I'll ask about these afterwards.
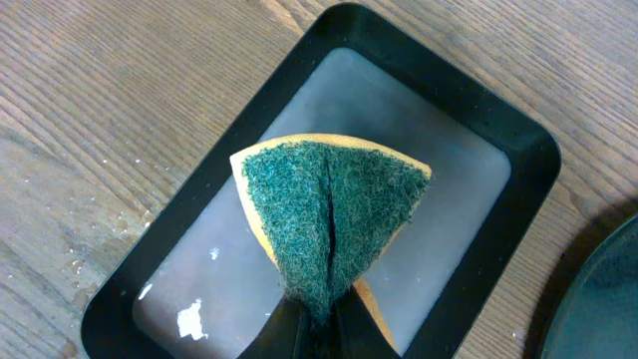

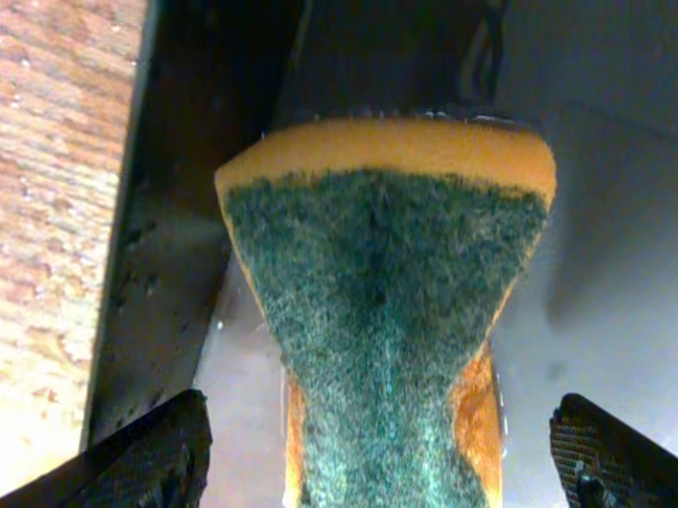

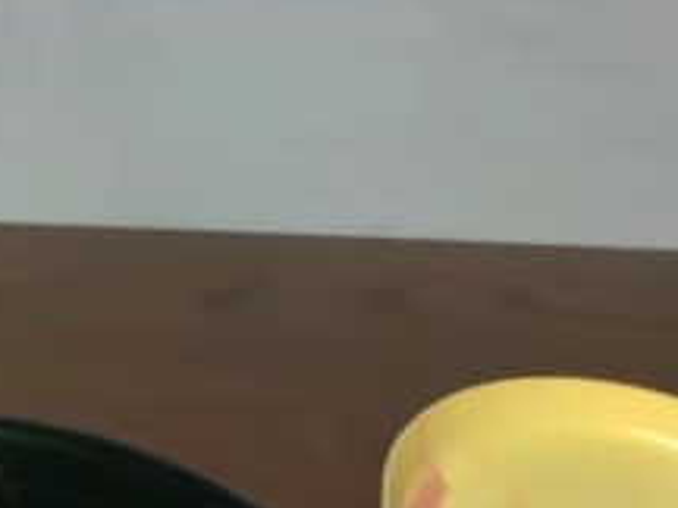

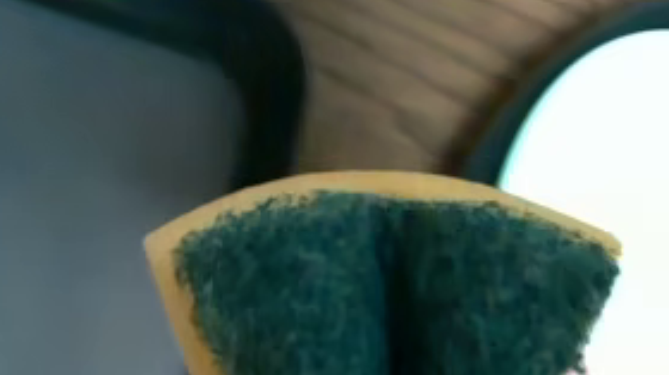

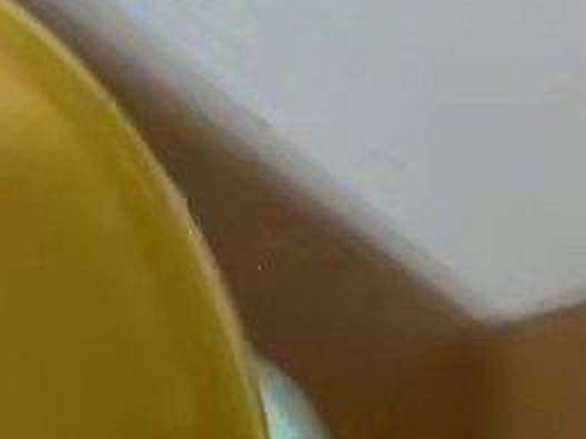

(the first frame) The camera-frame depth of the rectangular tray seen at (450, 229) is 0.234 m.
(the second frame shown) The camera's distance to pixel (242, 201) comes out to 0.068 m.
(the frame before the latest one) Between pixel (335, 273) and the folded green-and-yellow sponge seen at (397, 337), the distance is 0.010 m.
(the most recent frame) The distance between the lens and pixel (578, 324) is 0.778 m.
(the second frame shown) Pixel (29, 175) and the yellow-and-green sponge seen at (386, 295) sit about 0.081 m from each other.
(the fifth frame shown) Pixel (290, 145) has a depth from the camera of 0.614 m.
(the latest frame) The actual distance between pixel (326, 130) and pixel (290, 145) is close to 0.035 m.
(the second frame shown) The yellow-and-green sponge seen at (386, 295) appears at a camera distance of 0.070 m.
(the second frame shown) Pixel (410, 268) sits 0.067 m from the camera.
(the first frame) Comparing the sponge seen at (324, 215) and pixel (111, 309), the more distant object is pixel (111, 309).
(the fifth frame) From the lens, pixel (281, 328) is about 0.575 m away.
